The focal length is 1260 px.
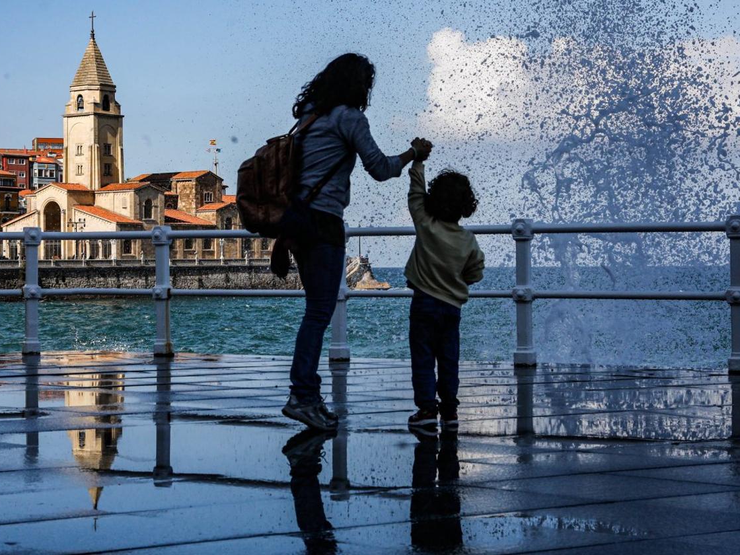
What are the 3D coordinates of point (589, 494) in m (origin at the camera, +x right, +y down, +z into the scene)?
(0.62, 0.61, 3.56)

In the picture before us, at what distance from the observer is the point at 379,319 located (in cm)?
6638

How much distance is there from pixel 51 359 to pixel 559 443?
5595 millimetres

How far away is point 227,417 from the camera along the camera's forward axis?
5.51 meters

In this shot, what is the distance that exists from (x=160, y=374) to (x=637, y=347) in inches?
1072

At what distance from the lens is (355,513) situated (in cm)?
328

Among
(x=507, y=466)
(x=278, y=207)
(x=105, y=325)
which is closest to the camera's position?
(x=507, y=466)

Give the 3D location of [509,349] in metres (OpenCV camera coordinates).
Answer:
(3.89, 2.00, 35.17)

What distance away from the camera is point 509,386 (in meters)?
7.05

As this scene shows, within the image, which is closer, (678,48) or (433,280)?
(433,280)

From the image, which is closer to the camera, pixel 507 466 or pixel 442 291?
pixel 507 466

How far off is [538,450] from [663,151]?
72.9 ft

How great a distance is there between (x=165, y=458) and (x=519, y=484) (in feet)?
4.08

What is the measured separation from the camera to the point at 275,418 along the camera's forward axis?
5499mm

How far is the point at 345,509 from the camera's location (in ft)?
10.9

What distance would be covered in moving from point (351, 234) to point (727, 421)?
4.08 metres

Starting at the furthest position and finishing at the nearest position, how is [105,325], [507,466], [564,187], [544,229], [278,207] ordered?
[105,325] > [564,187] > [544,229] > [278,207] > [507,466]

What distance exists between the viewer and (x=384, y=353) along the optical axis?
3431 centimetres

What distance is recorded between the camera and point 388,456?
4356 mm

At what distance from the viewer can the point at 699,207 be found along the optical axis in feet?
81.4

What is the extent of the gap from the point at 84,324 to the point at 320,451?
63.1m

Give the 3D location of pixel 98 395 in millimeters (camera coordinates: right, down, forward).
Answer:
(-1401, 609, 6514)

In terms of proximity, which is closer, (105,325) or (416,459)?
(416,459)
